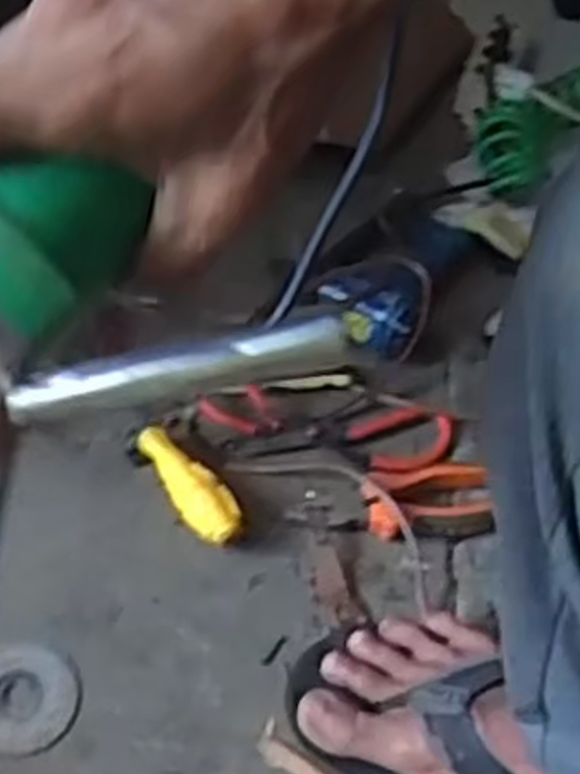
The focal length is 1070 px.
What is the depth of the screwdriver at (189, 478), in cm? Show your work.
Opposite edges: (150, 425), (226, 544)
Actual size across the view: about 10.0 cm
Apparent size = sqrt((226 - 150)^2 + (544 - 425)^2) = 141 px
Depth = focal length * actual size / apparent size = 1070 * 10.0 / 141 = 75.9 cm
